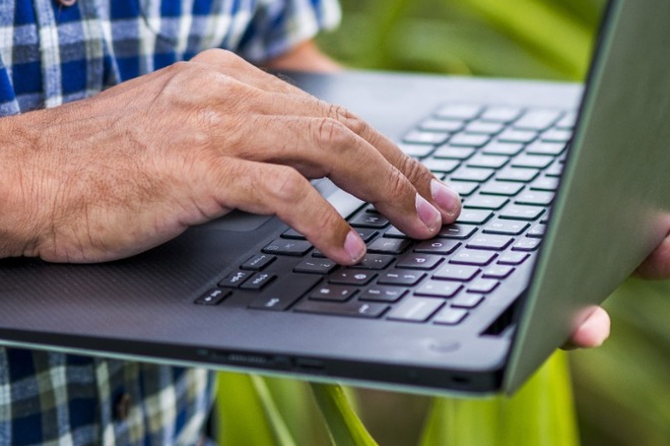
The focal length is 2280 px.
**camera to the laptop keyboard distance pls**
835 mm.

